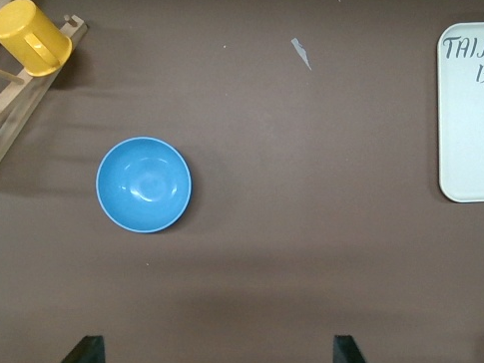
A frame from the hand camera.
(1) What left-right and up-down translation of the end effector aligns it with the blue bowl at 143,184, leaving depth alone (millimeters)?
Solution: Left: 142mm / up: 45mm.
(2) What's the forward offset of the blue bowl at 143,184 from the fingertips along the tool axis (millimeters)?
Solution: ~418mm.
